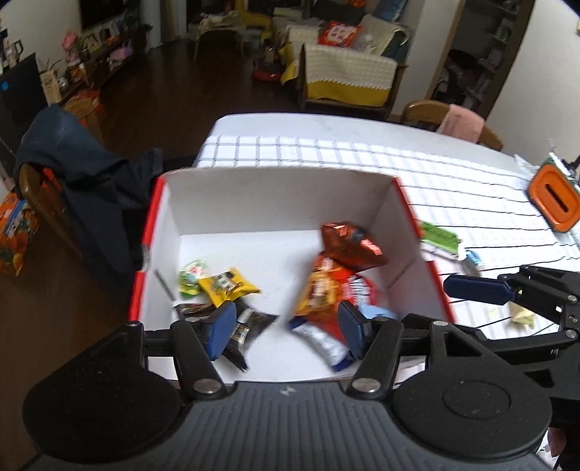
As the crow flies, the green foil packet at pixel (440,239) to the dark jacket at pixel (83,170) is 792 millimeters.
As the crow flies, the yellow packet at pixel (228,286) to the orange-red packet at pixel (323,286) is 99 millimeters.
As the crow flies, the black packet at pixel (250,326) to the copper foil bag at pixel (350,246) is 135 millimeters.
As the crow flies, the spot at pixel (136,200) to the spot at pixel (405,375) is 796 millimeters.
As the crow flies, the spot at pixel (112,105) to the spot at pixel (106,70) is 650 millimeters.
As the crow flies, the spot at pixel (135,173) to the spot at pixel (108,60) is 2742 millimeters.
